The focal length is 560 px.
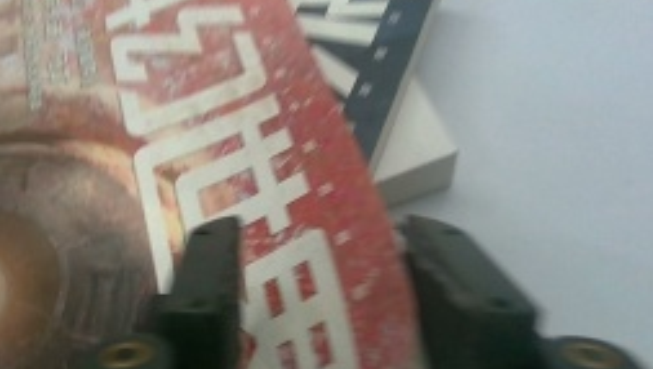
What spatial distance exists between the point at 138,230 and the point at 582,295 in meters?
0.112

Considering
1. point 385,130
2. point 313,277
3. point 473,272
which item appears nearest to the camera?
point 473,272

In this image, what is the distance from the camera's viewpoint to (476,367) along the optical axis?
0.236ft

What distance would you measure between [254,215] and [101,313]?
3.9 centimetres

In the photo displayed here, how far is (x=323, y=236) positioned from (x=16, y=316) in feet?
0.252

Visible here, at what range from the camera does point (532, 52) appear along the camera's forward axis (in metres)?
0.187

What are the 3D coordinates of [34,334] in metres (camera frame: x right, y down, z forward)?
(-0.064, 0.033, 0.116)

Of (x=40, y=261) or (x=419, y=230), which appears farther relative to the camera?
(x=40, y=261)

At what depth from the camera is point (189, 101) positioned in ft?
0.492

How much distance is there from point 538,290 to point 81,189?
0.122 meters

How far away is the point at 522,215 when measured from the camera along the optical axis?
0.522ft

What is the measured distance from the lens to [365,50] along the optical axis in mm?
163

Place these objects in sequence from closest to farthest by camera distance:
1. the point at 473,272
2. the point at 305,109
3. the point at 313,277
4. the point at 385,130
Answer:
the point at 473,272 < the point at 313,277 < the point at 305,109 < the point at 385,130

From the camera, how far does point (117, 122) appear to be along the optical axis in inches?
5.96

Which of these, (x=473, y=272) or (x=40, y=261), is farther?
(x=40, y=261)

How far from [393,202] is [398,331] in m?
0.074

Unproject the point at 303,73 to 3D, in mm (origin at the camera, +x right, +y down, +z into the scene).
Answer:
(-6, -26, 137)

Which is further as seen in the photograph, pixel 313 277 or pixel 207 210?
pixel 207 210

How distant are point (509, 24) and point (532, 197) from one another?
6.5cm

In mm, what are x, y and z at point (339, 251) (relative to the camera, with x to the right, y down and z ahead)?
(2, 12, 103)

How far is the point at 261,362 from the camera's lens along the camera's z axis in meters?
0.115

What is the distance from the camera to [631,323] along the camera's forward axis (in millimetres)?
141

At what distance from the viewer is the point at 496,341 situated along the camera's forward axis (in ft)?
0.233
